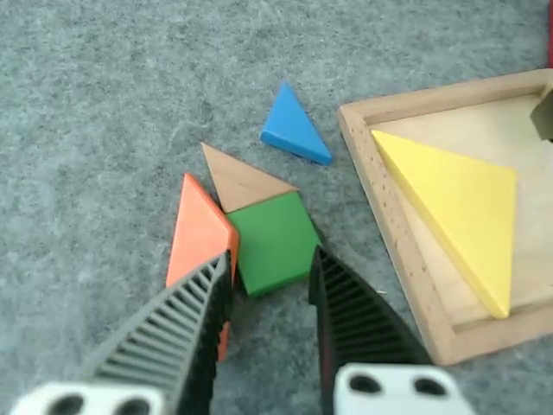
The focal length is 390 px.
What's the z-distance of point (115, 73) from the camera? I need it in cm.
19.3
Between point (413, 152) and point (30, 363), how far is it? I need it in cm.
17.3
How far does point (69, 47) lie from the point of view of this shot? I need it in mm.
191
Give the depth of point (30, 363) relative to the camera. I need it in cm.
14.4
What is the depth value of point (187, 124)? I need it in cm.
18.3
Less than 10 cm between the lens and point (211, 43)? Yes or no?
No.
